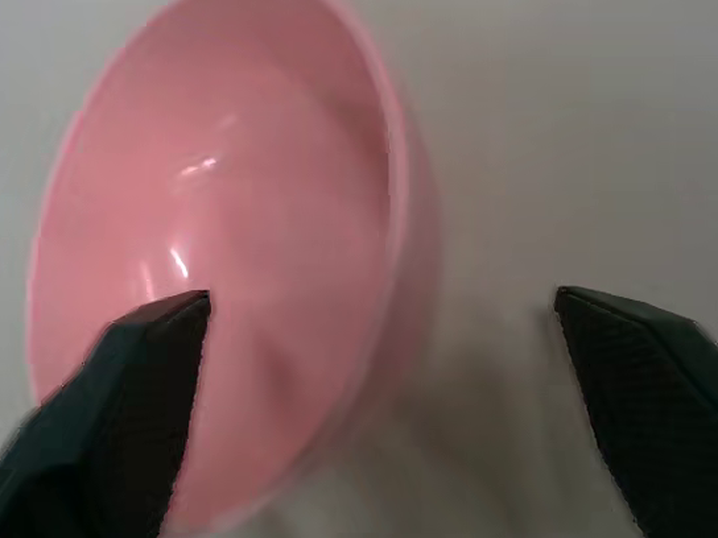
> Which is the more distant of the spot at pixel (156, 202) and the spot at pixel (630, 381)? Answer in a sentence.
Ranking the spot at pixel (156, 202) and the spot at pixel (630, 381) by depth, the farther comes out as the spot at pixel (156, 202).
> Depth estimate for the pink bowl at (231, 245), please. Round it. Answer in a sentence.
In this image, the depth of the pink bowl at (231, 245) is roughly 17 cm.
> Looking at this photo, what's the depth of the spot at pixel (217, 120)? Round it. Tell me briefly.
The spot at pixel (217, 120) sits 17 cm from the camera.
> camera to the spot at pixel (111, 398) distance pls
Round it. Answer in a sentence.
Seen from the camera, the spot at pixel (111, 398) lies at a depth of 6 cm.
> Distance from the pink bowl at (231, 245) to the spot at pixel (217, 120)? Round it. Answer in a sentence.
The pink bowl at (231, 245) lies at a distance from the spot at pixel (217, 120) of about 4 cm.
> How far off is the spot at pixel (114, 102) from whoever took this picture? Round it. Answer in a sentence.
Seen from the camera, the spot at pixel (114, 102) lies at a depth of 17 cm.
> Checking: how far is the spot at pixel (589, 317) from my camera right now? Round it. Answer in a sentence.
The z-distance from the camera to the spot at pixel (589, 317) is 9 cm.
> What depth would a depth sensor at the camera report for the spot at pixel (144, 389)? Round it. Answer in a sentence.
The spot at pixel (144, 389) lies at roughly 7 cm from the camera.
